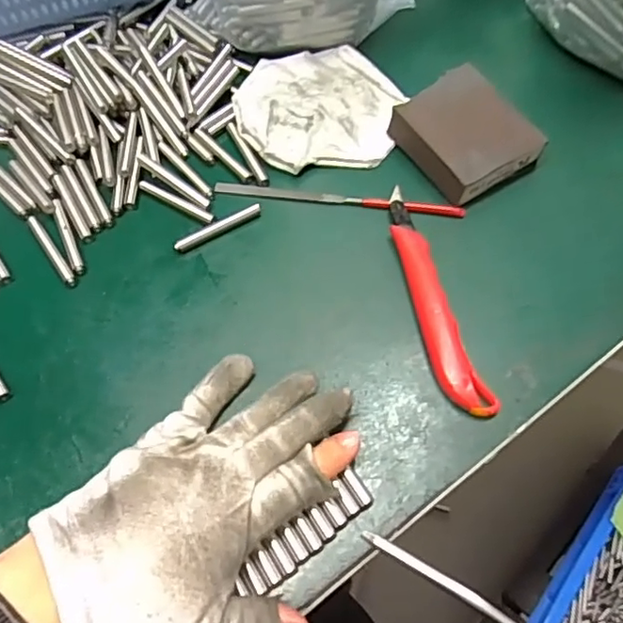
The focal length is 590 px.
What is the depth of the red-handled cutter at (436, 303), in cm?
34.4
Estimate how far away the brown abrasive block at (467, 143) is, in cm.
38.3
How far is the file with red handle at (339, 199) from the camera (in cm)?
38.1
